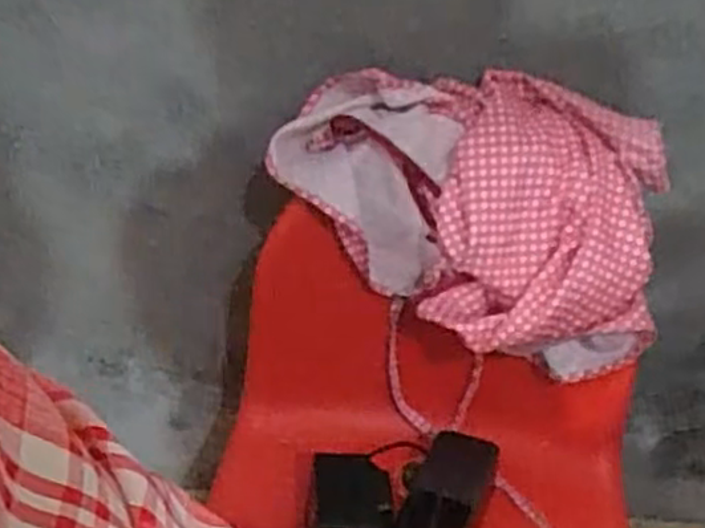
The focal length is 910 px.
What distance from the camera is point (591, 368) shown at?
2.416 ft

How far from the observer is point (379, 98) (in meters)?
0.718

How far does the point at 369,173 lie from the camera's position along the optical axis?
2.373 feet

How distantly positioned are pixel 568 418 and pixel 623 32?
0.323 metres

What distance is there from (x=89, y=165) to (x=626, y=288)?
0.476 metres

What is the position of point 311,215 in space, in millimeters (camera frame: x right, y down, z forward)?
(-32, -37, 707)

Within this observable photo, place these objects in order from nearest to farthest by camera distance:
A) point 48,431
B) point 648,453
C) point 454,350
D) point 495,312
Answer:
1. point 48,431
2. point 495,312
3. point 454,350
4. point 648,453

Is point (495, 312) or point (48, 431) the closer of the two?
point (48, 431)

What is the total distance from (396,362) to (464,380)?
61 millimetres

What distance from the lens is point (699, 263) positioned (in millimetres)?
861

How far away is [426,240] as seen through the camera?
719 mm

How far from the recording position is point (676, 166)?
82.4 centimetres

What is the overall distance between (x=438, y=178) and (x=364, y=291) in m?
0.119

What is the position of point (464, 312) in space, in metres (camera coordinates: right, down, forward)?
(0.087, 0.038, 0.712)

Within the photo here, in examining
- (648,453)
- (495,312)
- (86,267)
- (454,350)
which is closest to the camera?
(495,312)

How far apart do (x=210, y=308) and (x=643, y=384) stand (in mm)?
460

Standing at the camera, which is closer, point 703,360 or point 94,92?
point 94,92

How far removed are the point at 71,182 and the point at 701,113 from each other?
567mm

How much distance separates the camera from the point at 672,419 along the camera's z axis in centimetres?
99.7

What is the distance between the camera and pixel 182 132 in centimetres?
80.8

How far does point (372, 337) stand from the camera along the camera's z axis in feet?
2.563

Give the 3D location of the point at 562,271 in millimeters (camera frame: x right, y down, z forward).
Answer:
(155, 5, 676)

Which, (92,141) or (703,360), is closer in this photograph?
(92,141)
